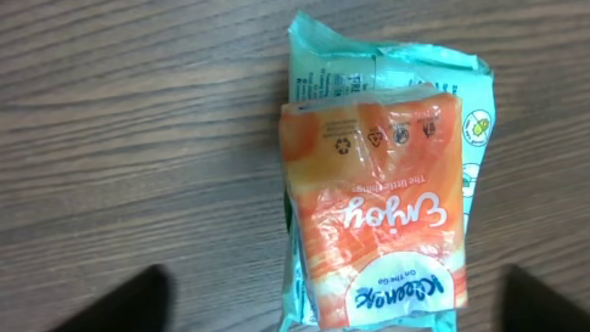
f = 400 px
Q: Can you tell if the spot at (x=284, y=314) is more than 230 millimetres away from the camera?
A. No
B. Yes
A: A
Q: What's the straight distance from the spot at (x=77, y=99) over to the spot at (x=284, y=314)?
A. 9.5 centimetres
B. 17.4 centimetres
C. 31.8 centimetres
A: B
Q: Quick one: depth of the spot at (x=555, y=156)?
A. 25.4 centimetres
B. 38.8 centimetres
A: A
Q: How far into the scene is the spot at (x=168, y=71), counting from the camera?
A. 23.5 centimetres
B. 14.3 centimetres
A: A
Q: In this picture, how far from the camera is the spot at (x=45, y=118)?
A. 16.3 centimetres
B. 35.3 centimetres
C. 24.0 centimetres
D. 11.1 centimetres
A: C
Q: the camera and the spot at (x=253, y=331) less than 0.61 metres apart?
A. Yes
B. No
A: A
